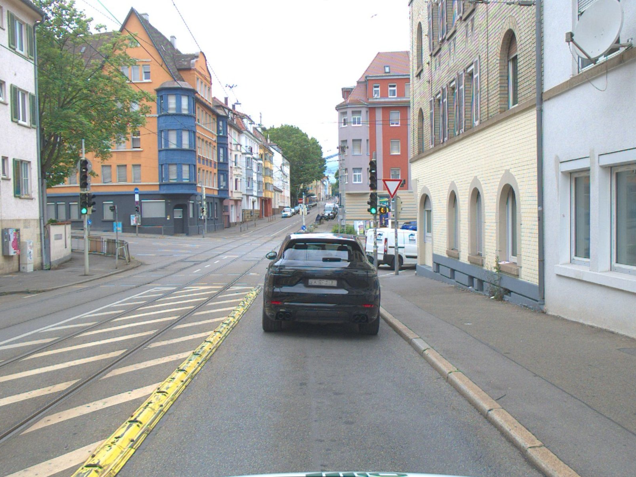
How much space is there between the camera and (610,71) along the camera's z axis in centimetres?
942

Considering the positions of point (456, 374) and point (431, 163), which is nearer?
point (456, 374)

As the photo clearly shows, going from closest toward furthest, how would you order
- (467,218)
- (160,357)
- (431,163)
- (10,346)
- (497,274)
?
(160,357)
(10,346)
(497,274)
(467,218)
(431,163)

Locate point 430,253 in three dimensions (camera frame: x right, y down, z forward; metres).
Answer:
(4.27, 0.54, 24.30)

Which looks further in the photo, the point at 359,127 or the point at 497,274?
the point at 359,127

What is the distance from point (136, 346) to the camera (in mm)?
9385

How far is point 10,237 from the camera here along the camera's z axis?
25.5m

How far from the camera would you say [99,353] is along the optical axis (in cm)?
873

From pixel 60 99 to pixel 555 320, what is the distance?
1337 inches

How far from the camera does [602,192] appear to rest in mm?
9840

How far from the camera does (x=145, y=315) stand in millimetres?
13087

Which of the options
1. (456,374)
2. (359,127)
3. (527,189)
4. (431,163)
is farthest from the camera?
(359,127)

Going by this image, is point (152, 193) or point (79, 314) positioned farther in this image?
point (152, 193)

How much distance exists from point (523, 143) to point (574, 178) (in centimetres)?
223

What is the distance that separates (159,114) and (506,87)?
56093 millimetres

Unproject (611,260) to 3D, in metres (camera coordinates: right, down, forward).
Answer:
(4.50, 0.33, 9.81)

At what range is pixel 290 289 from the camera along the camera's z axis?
998 cm

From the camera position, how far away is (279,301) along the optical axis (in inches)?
393

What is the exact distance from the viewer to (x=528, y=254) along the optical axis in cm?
1317

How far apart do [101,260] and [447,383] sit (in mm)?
30587

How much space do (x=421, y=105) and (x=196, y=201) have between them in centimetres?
4554

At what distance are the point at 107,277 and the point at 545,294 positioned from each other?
722 inches

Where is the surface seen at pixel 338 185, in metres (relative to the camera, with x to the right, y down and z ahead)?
(2.58, -6.27, 79.34)
